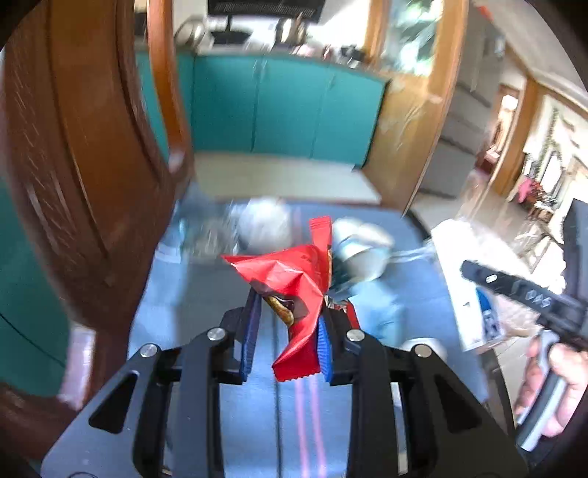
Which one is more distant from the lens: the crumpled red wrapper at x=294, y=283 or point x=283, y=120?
point x=283, y=120
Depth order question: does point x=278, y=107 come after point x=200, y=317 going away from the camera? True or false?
True
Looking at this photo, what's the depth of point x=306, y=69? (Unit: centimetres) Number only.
111.1
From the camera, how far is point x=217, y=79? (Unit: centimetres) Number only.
109.7
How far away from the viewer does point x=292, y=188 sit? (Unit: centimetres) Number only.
130.6
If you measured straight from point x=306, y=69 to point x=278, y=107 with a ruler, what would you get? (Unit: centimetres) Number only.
31.7
